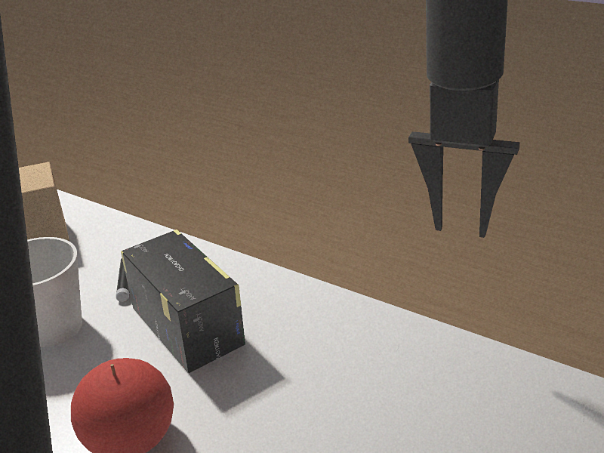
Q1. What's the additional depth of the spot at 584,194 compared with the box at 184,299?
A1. 5.8 feet.

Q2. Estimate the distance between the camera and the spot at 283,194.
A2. 8.1 feet.

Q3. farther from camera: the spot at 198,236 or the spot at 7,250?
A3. The spot at 198,236.

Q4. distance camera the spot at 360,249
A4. 7.1 feet.

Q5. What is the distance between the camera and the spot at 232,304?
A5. 2.1 feet.

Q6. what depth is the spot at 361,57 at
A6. 12.1 feet.

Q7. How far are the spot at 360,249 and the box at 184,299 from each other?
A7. 5.2 feet.

